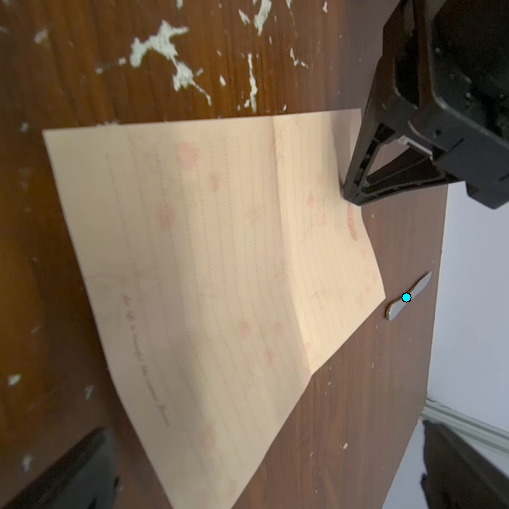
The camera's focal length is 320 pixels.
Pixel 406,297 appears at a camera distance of 16.8 inches.
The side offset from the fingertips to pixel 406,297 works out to 8.1 inches to the right.
